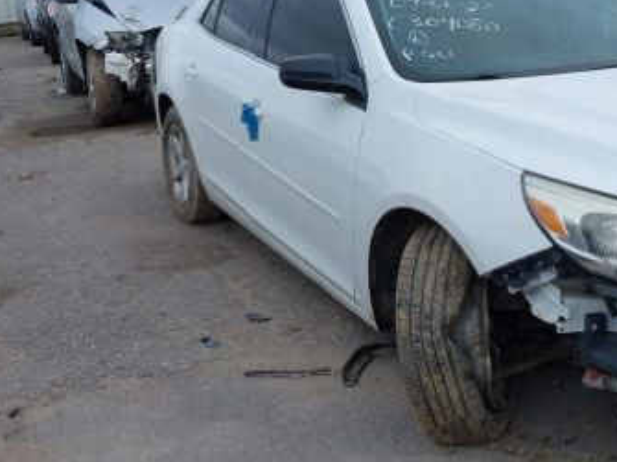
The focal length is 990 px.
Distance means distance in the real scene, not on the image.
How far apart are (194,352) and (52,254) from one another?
1951 mm

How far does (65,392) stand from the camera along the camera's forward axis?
4.10 m

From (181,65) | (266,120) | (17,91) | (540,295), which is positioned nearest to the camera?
(540,295)

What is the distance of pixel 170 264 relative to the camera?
564 centimetres

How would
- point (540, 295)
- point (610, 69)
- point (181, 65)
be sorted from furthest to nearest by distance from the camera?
point (181, 65), point (610, 69), point (540, 295)

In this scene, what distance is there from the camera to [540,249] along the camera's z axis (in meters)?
2.78

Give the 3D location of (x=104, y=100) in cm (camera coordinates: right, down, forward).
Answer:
(-203, -130, 996)

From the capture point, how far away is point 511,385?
376cm

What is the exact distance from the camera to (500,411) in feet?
11.1

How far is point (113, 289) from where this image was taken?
5297mm

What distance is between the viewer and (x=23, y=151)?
9.48 meters

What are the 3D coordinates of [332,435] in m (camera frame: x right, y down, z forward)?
(0.09, 0.73, 3.58)

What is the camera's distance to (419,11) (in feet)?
13.0

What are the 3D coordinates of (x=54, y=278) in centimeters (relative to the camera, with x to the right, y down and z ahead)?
(-140, 26, 557)

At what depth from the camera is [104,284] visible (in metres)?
5.40

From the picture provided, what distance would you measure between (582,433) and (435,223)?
901 millimetres

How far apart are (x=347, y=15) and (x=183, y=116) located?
2009 mm

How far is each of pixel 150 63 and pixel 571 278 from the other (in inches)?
282

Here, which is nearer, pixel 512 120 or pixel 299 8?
pixel 512 120

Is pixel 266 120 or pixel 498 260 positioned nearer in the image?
pixel 498 260

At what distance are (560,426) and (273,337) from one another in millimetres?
1476

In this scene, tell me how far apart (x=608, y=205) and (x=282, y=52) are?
219 cm

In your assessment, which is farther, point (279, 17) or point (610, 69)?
point (279, 17)
